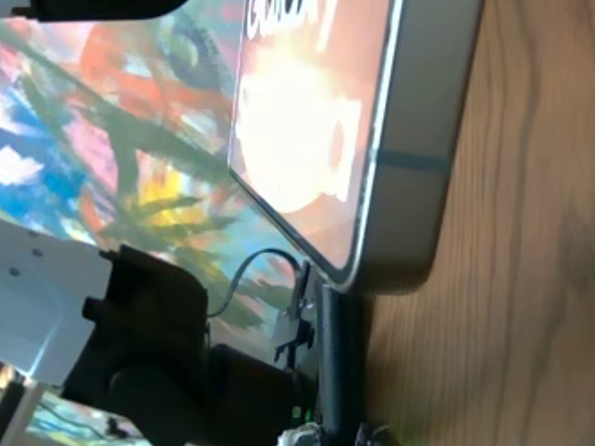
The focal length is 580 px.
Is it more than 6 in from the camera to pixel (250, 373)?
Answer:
Yes.
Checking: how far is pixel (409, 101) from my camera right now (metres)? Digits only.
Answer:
0.052
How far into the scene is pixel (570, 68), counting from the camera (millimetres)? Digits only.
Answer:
359
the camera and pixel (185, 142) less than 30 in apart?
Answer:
No.
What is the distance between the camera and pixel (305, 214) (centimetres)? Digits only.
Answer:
7.1
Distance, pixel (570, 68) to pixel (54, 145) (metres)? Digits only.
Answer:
1.016
